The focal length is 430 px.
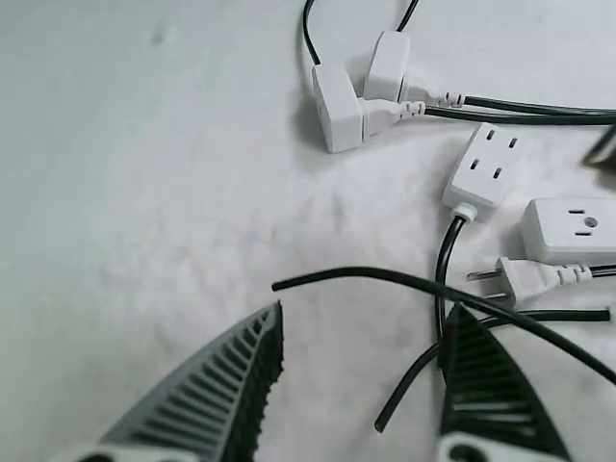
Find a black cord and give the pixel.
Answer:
(385, 275)

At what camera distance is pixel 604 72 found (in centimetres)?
27.0

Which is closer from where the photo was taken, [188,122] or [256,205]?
[256,205]

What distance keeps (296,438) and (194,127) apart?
7.79 inches

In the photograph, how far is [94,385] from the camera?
0.689ft

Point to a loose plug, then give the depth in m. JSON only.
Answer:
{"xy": [528, 281], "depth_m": 0.198}

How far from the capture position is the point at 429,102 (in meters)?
0.257

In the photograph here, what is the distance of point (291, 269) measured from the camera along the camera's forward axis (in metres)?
0.228

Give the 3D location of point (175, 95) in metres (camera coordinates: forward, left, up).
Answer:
(0.302, 0.092, 0.094)

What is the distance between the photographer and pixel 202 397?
0.293 ft

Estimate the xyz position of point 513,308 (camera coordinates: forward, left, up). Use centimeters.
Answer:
(20.2, -9.4, -3.6)

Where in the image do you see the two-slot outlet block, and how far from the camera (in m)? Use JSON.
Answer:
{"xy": [486, 166], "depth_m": 0.222}

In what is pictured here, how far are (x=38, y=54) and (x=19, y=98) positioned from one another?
0.049 m

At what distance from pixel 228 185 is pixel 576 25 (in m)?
0.256

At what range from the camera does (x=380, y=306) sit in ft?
0.700

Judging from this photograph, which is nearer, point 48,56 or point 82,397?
point 82,397

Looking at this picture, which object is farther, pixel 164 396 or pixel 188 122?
pixel 188 122

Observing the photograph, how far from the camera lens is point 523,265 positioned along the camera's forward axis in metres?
0.203

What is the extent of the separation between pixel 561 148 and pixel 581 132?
18 mm

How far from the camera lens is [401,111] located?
0.249 meters
